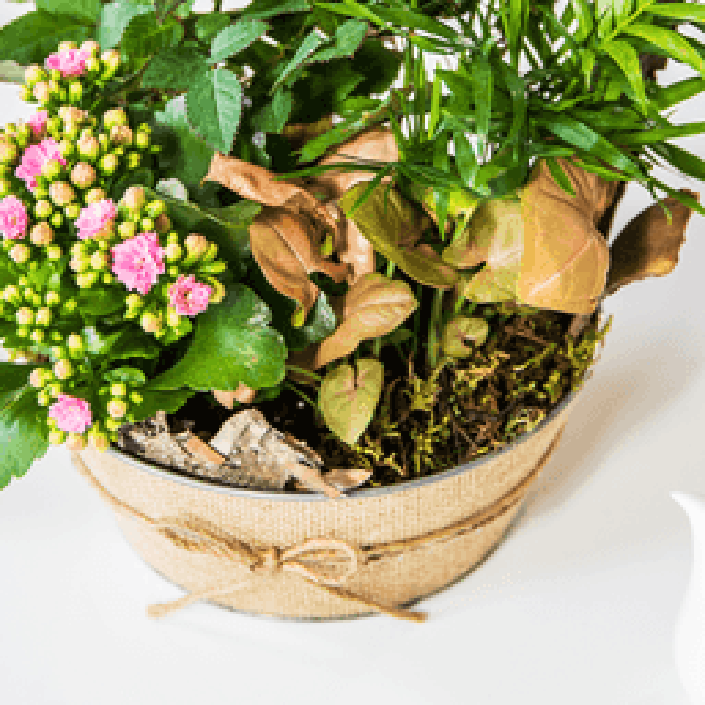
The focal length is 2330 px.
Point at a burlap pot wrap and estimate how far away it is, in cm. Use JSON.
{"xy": [319, 533], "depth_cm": 85.4}
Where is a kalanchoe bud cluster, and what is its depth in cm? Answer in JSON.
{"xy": [83, 248], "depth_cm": 79.0}
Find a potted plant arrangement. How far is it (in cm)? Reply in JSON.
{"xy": [325, 102], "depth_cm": 86.0}
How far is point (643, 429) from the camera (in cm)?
98.5
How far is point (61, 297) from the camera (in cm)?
80.3
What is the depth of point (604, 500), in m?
0.953
